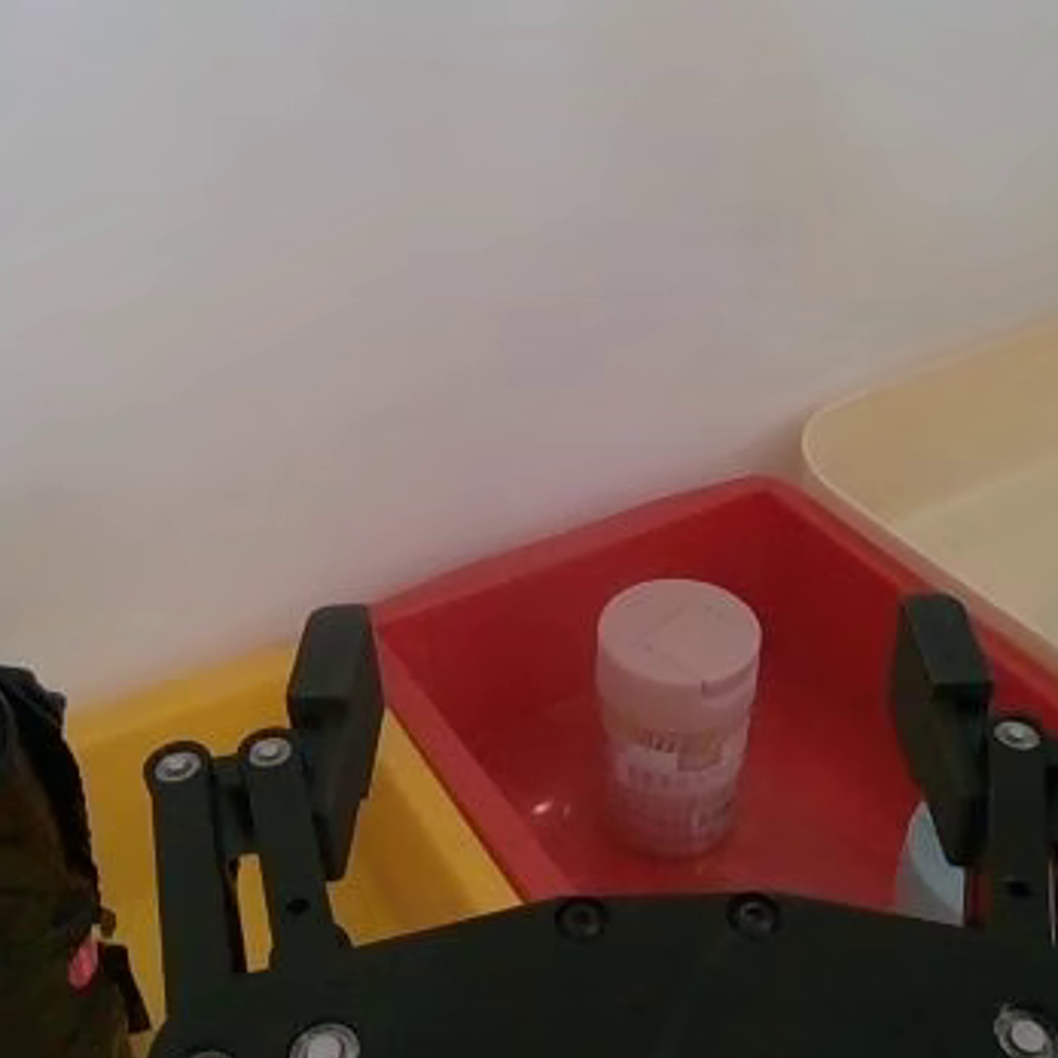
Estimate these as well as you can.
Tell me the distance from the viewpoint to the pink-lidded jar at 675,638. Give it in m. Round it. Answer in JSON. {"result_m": 0.36}
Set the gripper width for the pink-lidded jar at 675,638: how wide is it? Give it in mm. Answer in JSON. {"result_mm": 43}
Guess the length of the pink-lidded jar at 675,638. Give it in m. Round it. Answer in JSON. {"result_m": 0.09}
